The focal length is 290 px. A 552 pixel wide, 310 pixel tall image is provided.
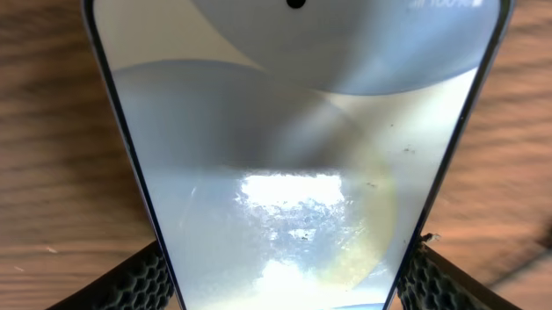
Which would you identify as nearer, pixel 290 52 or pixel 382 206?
pixel 290 52

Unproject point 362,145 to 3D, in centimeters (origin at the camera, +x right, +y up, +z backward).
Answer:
(2.0, 0.2, -6.6)

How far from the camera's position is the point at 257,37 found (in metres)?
0.053

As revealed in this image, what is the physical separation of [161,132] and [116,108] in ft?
0.034

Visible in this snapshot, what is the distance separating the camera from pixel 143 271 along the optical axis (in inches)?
3.21

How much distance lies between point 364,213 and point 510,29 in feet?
0.178

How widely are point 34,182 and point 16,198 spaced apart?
0.011 metres

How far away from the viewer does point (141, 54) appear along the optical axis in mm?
55

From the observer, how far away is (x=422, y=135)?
64mm

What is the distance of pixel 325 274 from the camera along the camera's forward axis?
90mm

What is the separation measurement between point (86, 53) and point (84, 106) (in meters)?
0.014

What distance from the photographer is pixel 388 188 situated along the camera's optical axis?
7.2 cm

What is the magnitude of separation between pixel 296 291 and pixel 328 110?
0.210 feet

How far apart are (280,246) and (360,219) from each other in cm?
2.4

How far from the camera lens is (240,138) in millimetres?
64

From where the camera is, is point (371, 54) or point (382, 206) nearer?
point (371, 54)

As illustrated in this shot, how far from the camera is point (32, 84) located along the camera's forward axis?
0.067m

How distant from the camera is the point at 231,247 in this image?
3.26 inches

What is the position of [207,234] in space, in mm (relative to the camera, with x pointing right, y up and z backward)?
(-19, -22, -80)

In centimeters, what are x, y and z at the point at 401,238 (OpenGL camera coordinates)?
(3.6, -2.4, -8.2)
